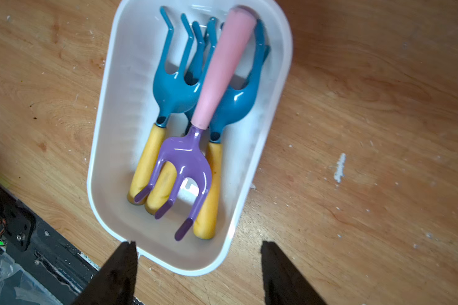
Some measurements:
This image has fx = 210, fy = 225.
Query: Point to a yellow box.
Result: Can't see any yellow box.
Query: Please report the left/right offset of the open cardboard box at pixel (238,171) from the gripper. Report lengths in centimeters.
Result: Can't see any open cardboard box.
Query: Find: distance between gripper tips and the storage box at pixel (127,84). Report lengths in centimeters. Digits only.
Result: 19
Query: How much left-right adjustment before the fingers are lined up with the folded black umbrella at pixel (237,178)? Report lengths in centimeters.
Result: Not found.
